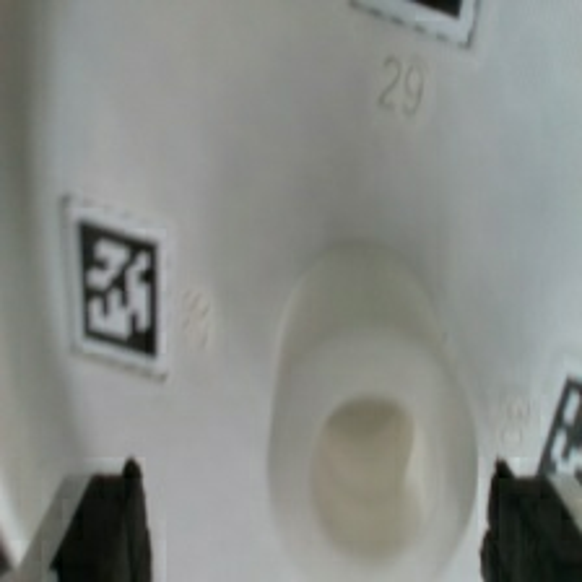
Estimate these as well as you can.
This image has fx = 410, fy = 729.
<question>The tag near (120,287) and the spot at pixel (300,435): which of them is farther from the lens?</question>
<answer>I'd go with the tag near (120,287).</answer>
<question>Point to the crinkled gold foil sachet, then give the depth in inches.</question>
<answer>I'd need a view that shows the crinkled gold foil sachet, and this one doesn't.</answer>
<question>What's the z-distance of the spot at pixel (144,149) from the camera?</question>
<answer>It's 3.8 in away.</answer>
